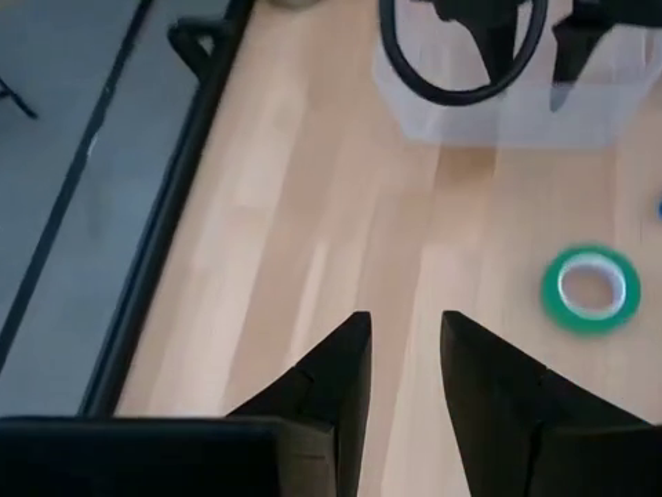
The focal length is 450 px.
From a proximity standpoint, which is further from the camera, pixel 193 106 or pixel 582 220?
pixel 193 106

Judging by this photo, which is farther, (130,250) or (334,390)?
(130,250)

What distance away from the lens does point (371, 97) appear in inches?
16.80

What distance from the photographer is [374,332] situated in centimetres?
34.9

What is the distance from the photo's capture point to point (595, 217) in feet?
1.067

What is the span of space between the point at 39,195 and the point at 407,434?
191.9cm

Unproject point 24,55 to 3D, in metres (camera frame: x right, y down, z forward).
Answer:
(-1.399, -0.880, 2.137)

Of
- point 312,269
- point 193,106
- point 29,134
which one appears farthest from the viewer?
point 29,134

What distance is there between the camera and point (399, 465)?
1.018 ft

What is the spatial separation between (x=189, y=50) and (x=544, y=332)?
0.467 metres

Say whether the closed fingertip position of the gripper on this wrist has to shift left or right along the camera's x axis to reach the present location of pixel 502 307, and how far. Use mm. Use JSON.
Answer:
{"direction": "right", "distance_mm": 111}

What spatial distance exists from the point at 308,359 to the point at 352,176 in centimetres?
33.8

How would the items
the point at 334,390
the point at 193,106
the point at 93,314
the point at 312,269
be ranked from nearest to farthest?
the point at 334,390 → the point at 312,269 → the point at 193,106 → the point at 93,314

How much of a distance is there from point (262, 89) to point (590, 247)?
34.8 cm

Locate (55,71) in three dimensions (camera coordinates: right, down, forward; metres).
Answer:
(-1.198, -0.774, 2.030)

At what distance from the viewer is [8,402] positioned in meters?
1.506

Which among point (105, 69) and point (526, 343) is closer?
point (526, 343)

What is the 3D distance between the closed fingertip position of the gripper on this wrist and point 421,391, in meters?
0.236

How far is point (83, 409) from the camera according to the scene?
15.03 inches

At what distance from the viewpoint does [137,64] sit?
1.889 m

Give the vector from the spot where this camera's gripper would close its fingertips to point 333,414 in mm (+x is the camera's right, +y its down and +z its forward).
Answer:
(-18, 2, -49)

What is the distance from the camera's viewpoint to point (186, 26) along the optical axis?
1.613 ft

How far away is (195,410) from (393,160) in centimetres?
27.1

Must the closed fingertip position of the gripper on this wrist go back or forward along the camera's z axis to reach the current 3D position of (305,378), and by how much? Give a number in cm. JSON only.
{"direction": "back", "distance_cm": 3.9}

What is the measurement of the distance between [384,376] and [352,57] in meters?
0.312

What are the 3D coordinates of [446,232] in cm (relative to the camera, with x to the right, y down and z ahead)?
(9.4, -1.3, 35.8)

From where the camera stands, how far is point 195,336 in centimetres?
39.7
